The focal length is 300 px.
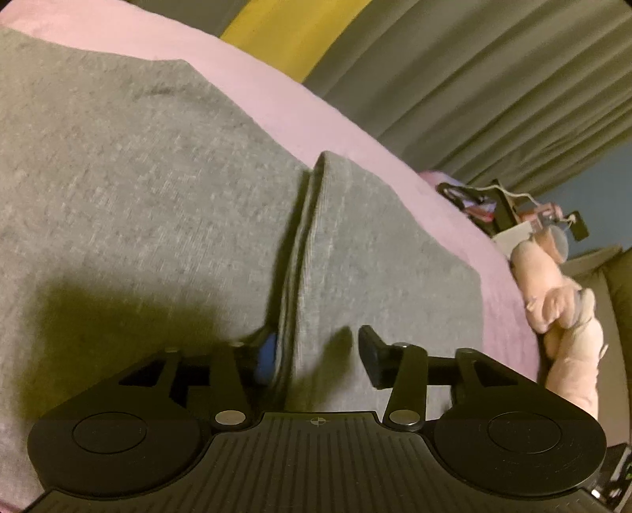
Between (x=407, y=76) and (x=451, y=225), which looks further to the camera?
(x=407, y=76)

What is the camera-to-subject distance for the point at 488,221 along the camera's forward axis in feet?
3.679

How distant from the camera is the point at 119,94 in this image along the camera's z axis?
125 millimetres

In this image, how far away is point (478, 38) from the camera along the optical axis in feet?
2.379

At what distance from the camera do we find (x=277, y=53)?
2.460 ft

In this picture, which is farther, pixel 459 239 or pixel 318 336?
pixel 459 239

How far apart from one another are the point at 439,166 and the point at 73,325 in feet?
4.811

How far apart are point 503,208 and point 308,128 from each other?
49.33 inches

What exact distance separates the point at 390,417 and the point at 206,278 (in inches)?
4.30

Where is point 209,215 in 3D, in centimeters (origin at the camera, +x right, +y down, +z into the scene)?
(-6.1, -2.5, 15.1)

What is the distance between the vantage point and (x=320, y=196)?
0.173 m

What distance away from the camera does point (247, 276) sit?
0.502 feet

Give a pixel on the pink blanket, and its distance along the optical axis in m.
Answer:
(300,118), 0.294 m

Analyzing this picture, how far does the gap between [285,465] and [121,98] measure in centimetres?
19.4

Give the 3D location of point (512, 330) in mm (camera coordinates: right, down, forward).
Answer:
(369, 135, 483)

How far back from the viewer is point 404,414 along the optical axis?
64 millimetres

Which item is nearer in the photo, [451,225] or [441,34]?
[451,225]

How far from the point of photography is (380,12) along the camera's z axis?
67.5 centimetres
